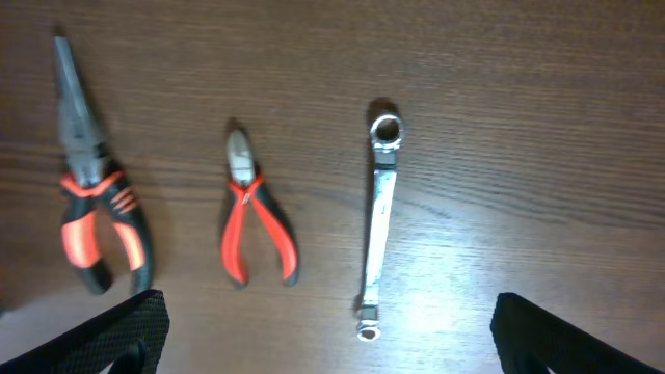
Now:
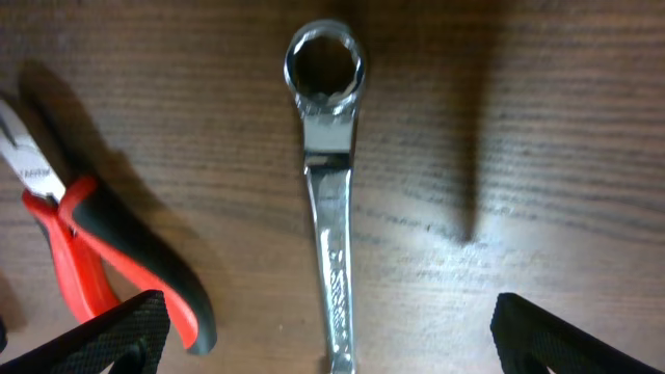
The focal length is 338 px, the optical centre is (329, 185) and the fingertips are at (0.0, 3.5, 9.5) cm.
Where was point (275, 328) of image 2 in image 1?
[333, 271]
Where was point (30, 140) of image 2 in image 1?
[247, 153]
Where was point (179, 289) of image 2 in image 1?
[291, 241]
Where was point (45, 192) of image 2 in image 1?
[241, 179]
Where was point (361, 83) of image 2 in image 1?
[400, 137]
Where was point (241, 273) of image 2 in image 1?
[321, 233]
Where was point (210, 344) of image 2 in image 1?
[295, 280]
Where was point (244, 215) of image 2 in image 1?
[332, 197]
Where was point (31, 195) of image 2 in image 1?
[233, 180]
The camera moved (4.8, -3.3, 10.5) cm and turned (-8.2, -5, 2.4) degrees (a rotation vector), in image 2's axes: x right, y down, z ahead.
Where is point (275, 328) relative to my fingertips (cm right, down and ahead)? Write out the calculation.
Match in image 1: (333, 271)
Lens distortion: small
Corrected for the turn = (333, 271) rotated by (8.2, 5, -2.4) degrees = (365, 220)
Shift in y = 220 - 328 = -108 px
Pixels from centre = 220 - 185 = 35 px
Depth = (focal length × move down - pixels from centre × move ahead) / shift = (338 × (-3.3) - 35 × 10.5) / (-108) = (-1115.4 - 367.5) / (-108) = -1482.9 / (-108) = 13.7 cm
Right of the camera = (x - centre x) × depth / focal length = (275 - 329) × 13.7 / 338 = -2.2 cm
Down from the camera = (y - centre y) × depth / focal length = (328 - 185) × 13.7 / 338 = 5.8 cm
From the fingertips = (right, down, depth) - fingertips = (-2.2, 5.8, 13.7) - (0.0, 3.5, 9.5) = (-2.2, 2.3, 4.2) cm
Would the fingertips close on that exact spot? no
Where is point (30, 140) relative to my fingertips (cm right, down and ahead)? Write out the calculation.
Match in image 1: (247, 153)
Lens distortion: small
Corrected for the turn = (247, 153) rotated by (8.2, 5, -2.4) degrees = (274, 107)
Shift in x = 274 - 30 = 244 px
Pixels from centre = 274 - 329 = -55 px
Depth = (focal length × move right - pixels from centre × move ahead) / shift = (338 × 4.8 - (-55) × 10.5) / 244 = (1622.4 - (-577.5)) / 244 = 2199.9 / 244 = 9.0 cm
Right of the camera = (x - centre x) × depth / focal length = (30 - 329) × 9.0 / 338 = -8.0 cm
Down from the camera = (y - centre y) × depth / focal length = (140 - 185) × 9.0 / 338 = -1.2 cm
From the fingertips = (right, down, depth) - fingertips = (-8.0, -1.2, 9.0) - (0.0, 3.5, 9.5) = (-8.0, -4.7, -0.5) cm
Would the fingertips close on that exact spot? no
